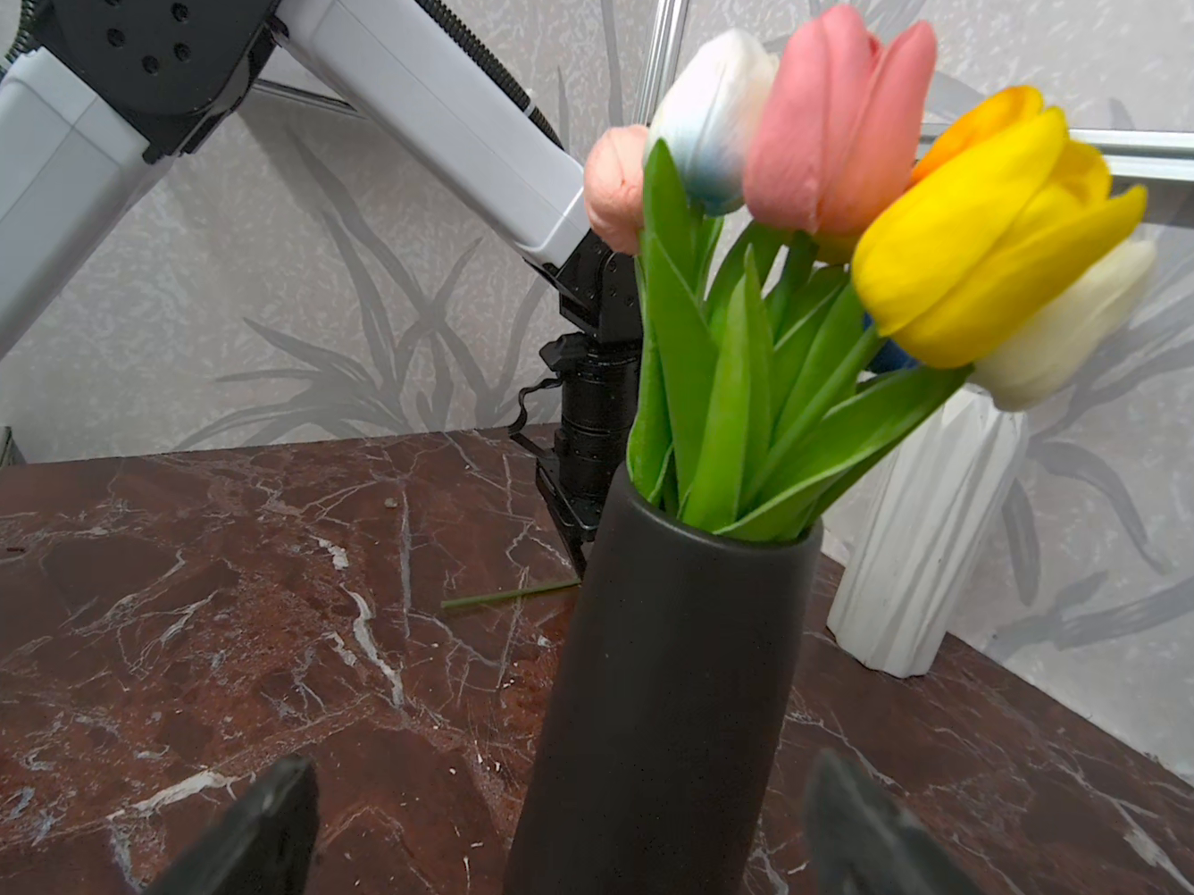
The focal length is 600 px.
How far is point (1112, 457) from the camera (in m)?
0.49
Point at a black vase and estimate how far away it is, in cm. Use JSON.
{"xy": [633, 837], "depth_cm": 20.4}
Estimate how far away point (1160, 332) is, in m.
0.46
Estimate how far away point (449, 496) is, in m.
0.62
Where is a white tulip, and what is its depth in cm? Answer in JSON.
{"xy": [1032, 363], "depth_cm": 13.7}
